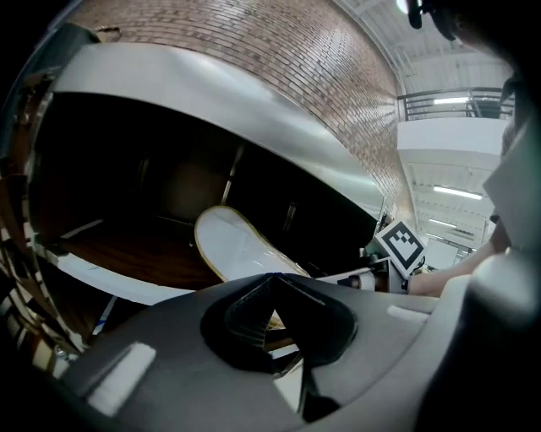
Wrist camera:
> Which is more close to camera, point [373, 198] or point [331, 186]?
Point [331, 186]
> Is point [367, 164] farther from the camera than point [193, 186], or is it the other way around?
Point [367, 164]
> Point [210, 114] is how far from the camera (m)?
0.098 m
> Distance of point [193, 186] relative to point [367, 164] (m)?
1.469 m
> Compute the depth of point [353, 170] in camera coordinates. [m]
0.204 m
> Give me the depth of point [336, 168]. [m]
0.182 m
> how far apart point [336, 168] and point [353, 170]
[m]
0.053 m
